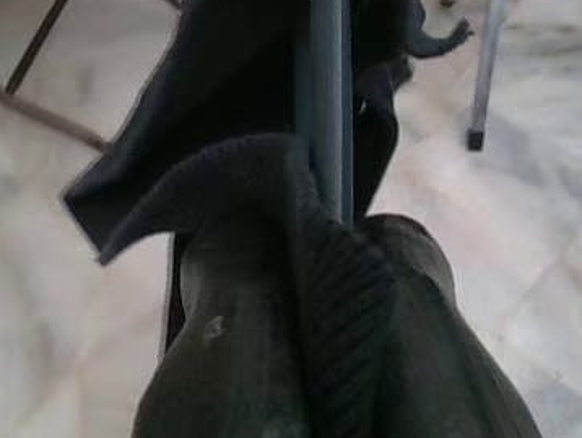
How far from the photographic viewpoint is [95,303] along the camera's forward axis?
828 mm

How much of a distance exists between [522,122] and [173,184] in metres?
1.034

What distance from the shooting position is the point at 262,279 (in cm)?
6.9

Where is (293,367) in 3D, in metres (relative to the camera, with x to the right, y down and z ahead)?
(0.000, 0.013, 0.061)

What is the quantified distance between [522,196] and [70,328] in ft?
2.100

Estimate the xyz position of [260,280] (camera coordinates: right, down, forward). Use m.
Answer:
(-0.003, 0.006, 0.069)

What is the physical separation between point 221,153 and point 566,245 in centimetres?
90.0

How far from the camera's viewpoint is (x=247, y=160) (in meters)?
0.086

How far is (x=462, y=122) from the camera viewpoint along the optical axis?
1.044 m

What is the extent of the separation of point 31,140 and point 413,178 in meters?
0.575

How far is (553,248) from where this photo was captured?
0.901 metres

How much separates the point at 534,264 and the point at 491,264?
5.6 centimetres

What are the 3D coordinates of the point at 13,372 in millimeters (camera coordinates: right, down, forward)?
(-330, 182, 776)

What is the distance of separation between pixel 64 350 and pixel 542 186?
0.690 meters

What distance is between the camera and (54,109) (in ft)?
3.373

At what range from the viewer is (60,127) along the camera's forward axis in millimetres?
874

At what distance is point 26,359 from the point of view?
0.785 m

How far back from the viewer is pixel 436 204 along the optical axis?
0.942m
